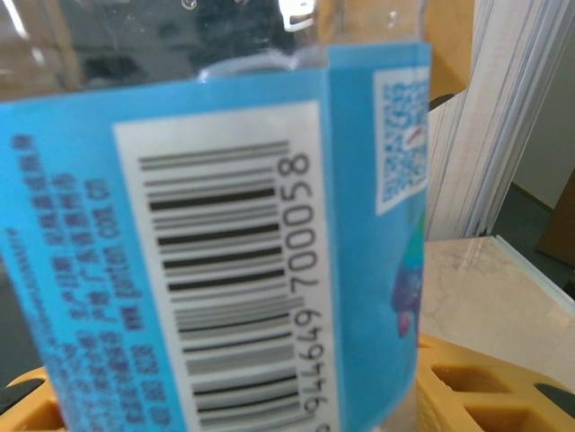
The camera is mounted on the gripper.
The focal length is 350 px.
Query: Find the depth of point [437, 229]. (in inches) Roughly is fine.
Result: Around 35 inches
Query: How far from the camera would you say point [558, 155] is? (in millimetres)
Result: Around 2179 millimetres
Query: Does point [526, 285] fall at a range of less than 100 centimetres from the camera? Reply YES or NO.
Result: YES
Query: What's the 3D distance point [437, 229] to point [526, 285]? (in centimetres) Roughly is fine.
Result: Around 24 centimetres
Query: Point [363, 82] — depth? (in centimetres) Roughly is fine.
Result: Around 5 centimetres
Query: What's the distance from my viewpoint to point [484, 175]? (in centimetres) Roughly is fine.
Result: Around 81 centimetres
